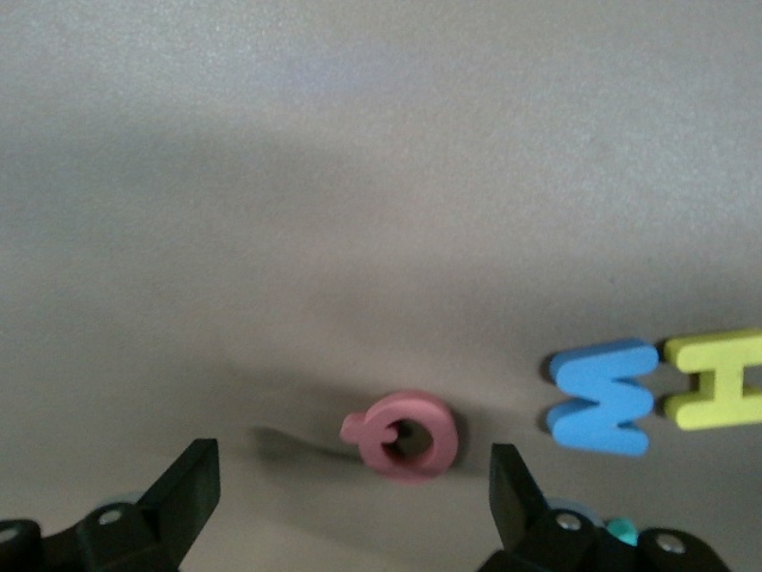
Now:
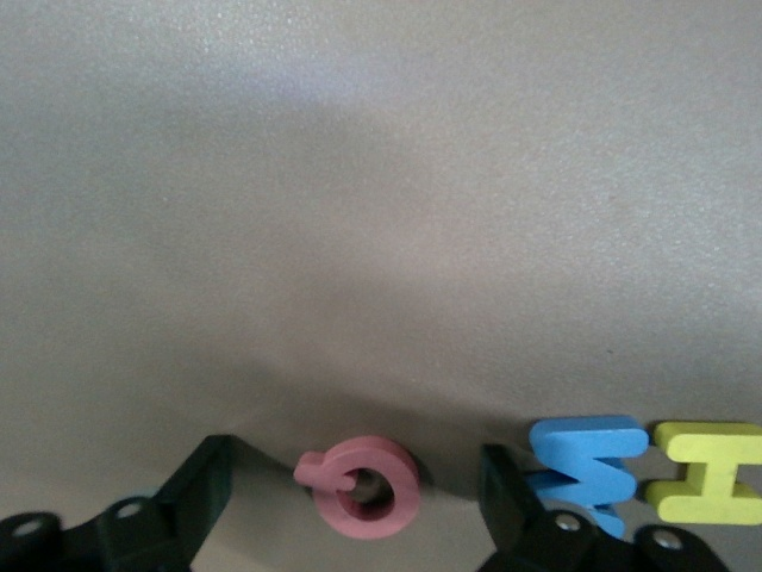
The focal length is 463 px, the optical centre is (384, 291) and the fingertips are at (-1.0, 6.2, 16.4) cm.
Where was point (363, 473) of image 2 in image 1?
[404, 424]
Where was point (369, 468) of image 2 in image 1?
[407, 419]
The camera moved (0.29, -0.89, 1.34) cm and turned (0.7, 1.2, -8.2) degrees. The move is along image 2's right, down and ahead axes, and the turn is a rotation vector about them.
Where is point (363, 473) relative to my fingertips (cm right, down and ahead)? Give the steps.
Match in image 1: (404, 424)
Lens distortion: small
With the camera's turn undone = (404, 424) rotated by (-0.7, -1.2, 8.2) degrees = (375, 431)
Disparity in y = 431 − 473 = -42 px
Pixels from centre = 431 − 291 = 140 px
Depth = (focal length × move down − pixels from centre × move ahead) / disparity = (463 × (-0.89) − 140 × 1.34) / (-42) = (-412.07 − 187.6) / (-42) = -599.67 / (-42) = 14.3 cm
Right of the camera = (x − centre x) × depth / focal length = (363 − 384) × 14.3 / 463 = -0.6 cm
Down from the camera = (y − centre y) × depth / focal length = (473 − 291) × 14.3 / 463 = 5.6 cm
Offset = (right, down, depth) − fingertips = (-0.6, 5.6, 14.3) − (-1.0, 6.2, 16.4) = (0.4, -0.6, -2.1) cm
Would the fingertips close on that exact spot? yes
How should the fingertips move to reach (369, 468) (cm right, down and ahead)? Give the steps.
Match in image 1: (407, 419)
Lens distortion: small
With the camera's turn undone = (407, 419) rotated by (-0.7, -1.2, 8.2) degrees = (378, 426)
Disparity in y = 426 − 468 = -42 px
Pixels from centre = 426 − 291 = 135 px
Depth = (focal length × move down − pixels from centre × move ahead) / disparity = (463 × (-0.89) − 135 × 1.34) / (-42) = (-412.07 − 180.9) / (-42) = -592.97 / (-42) = 14.1 cm
Right of the camera = (x − centre x) × depth / focal length = (369 − 384) × 14.1 / 463 = -0.5 cm
Down from the camera = (y − centre y) × depth / focal length = (468 − 291) × 14.1 / 463 = 5.4 cm
Offset = (right, down, depth) − fingertips = (-0.5, 5.4, 14.1) − (-1.0, 6.2, 16.4) = (0.5, -0.8, -2.3) cm
Would the fingertips close on that exact spot? yes
